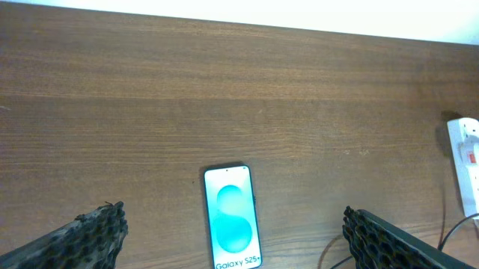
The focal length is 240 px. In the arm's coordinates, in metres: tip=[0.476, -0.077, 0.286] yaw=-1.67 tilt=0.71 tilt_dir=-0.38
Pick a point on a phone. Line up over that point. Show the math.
Phone: at (228, 187)
Spot straight below the gripper: (194, 196)
Offset right in the image ≈ 0.052 m
Offset up in the image ≈ 0.015 m
Image right, in the arm's axes = (cos(yaw), sin(yaw)) = (cos(-1.67), sin(-1.67)) = (-0.099, -0.995)
Image up, in the arm's axes = (-sin(yaw), cos(yaw)) = (0.995, -0.099)
Move = offset right * image right + offset up * image up = 0.052 * (-0.099, -0.995) + 0.015 * (0.995, -0.099) = (0.010, -0.053) m
New position = tip + move = (0.476, -0.077) + (0.010, -0.053) = (0.486, -0.130) m
Distance to move = sqrt(0.010^2 + (-0.053)^2) = 0.054 m
Lined up to begin with (within 0.02 m)? 0.054 >= 0.02, so no
